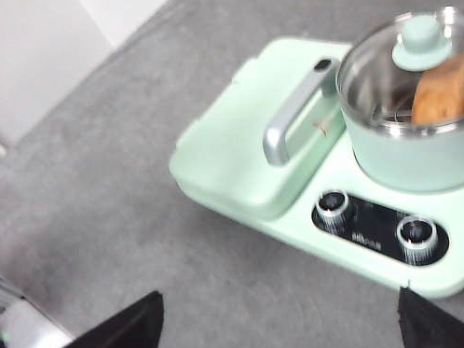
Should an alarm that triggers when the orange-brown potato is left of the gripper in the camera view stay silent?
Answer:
Yes
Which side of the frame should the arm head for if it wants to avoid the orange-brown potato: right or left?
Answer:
Left
